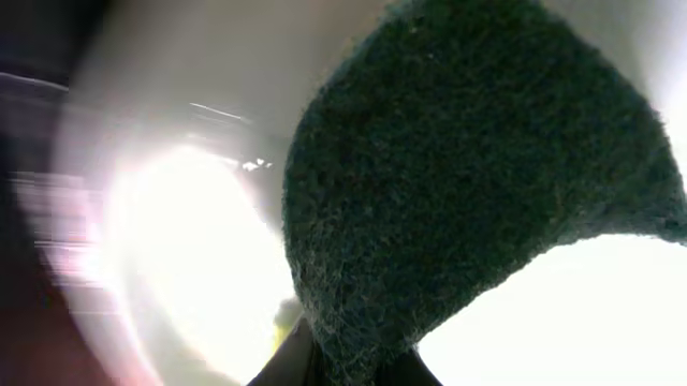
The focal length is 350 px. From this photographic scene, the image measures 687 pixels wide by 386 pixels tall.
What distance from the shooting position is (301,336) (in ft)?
0.231

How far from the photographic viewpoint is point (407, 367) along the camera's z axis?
5.9 centimetres
